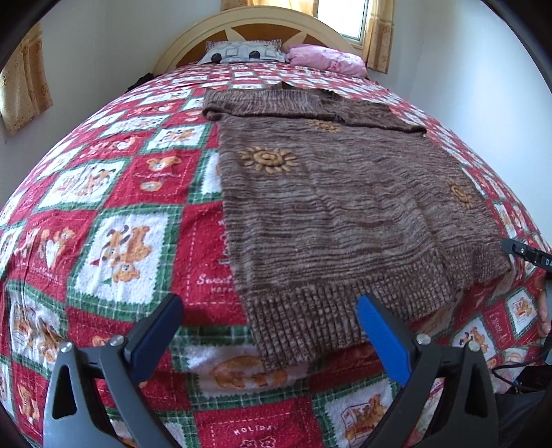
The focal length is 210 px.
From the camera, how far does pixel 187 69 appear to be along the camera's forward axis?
34.65 inches

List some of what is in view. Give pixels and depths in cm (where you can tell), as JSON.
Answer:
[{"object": "wooden headboard", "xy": [262, 24]}, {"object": "brown knit sweater", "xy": [331, 207], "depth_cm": 16.0}]

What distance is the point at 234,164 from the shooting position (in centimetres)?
18.7

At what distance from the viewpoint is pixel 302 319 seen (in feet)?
0.355

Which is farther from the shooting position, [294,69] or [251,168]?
[294,69]

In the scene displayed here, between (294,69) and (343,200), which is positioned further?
(294,69)

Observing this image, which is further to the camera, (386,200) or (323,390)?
(386,200)

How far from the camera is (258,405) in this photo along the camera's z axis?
122 millimetres

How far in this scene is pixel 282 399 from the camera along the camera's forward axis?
0.126 metres

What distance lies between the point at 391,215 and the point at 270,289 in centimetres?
12.7

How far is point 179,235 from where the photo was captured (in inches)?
5.54

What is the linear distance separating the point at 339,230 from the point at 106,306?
0.563 feet

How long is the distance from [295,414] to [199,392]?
76 mm

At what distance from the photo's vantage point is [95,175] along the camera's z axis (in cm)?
18.7

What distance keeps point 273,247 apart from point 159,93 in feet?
2.004

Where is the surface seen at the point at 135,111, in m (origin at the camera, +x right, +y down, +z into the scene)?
(-0.313, -0.289, 0.356)

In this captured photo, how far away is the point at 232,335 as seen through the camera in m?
0.105

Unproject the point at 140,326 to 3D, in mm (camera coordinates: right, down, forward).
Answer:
(-55, 39, 71)
